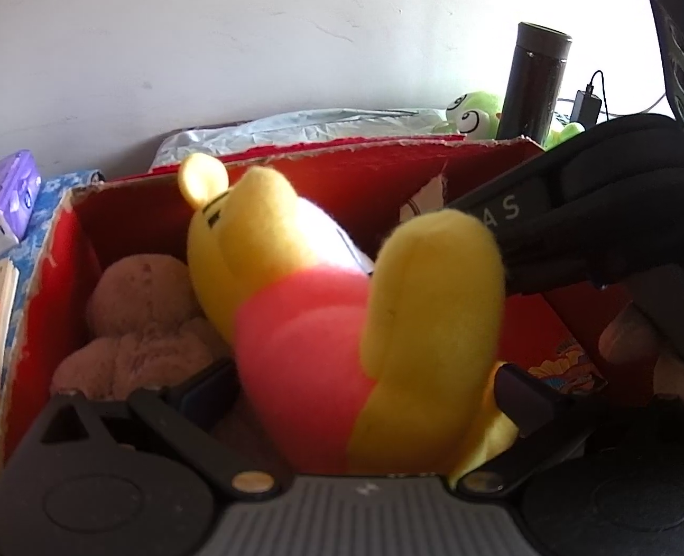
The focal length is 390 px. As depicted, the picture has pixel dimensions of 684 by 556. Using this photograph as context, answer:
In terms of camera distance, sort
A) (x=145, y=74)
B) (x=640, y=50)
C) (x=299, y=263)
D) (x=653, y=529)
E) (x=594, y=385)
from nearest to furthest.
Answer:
(x=653, y=529), (x=299, y=263), (x=594, y=385), (x=145, y=74), (x=640, y=50)

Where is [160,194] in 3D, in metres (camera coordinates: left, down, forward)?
(0.092, -0.041, 0.180)

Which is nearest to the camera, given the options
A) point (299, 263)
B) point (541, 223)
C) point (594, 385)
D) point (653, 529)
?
point (653, 529)

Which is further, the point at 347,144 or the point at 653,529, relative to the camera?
the point at 347,144

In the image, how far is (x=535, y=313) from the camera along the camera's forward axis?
0.765ft

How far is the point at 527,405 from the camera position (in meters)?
0.099

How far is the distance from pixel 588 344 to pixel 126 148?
2.063ft

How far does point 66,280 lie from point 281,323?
0.387 feet

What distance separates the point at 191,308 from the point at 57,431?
9.5 cm

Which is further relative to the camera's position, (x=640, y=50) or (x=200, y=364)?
(x=640, y=50)

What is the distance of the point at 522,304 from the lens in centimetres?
23.8

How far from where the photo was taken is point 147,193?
178 millimetres

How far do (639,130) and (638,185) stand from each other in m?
0.013

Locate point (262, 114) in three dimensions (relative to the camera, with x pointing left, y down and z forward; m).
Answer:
(0.121, -0.242, 0.545)

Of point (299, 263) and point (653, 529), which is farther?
point (299, 263)

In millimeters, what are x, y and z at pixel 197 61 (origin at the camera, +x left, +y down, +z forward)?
(208, -300, 464)

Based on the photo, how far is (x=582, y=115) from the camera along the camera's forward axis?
0.505 metres

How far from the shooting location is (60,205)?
0.500 ft

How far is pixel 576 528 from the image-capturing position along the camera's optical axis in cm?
4.1

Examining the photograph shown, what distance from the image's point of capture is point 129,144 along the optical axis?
20.38 inches

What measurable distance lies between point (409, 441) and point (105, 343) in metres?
0.125

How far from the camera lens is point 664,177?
57 mm

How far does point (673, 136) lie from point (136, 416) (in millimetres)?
138
